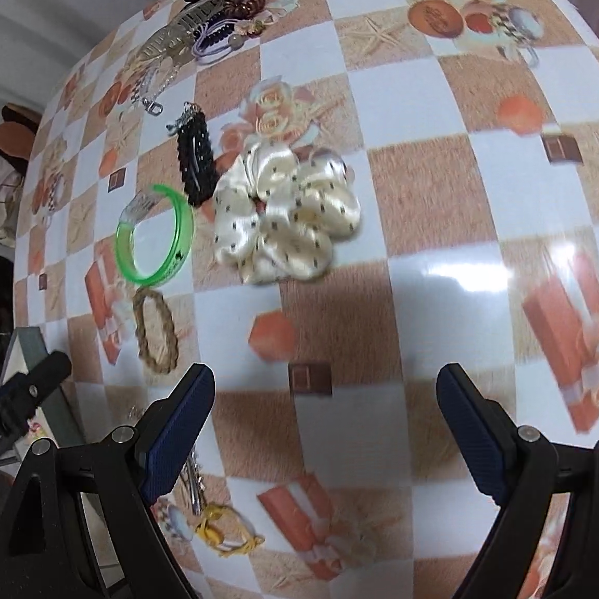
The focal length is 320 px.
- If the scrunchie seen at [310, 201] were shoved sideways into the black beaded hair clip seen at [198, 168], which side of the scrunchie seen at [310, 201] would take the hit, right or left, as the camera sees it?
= left
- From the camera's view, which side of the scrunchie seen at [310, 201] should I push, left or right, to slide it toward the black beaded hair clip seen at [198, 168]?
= right
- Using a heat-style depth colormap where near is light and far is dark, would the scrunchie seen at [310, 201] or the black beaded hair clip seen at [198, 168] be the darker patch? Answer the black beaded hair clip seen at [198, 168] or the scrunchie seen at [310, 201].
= the black beaded hair clip
